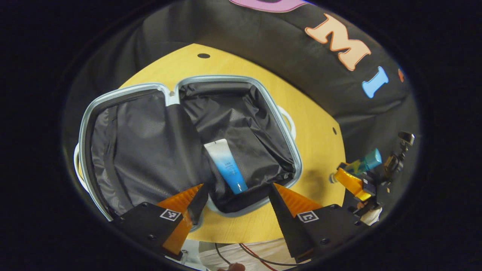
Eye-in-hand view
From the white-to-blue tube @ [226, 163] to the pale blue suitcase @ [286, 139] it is 6 inches.
